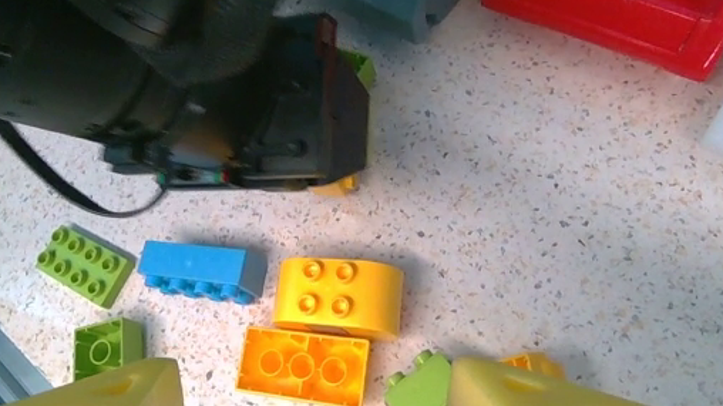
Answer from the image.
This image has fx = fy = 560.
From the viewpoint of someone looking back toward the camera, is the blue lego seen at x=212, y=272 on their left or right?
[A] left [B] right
B

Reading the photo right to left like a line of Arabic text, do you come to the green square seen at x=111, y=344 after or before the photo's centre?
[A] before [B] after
B

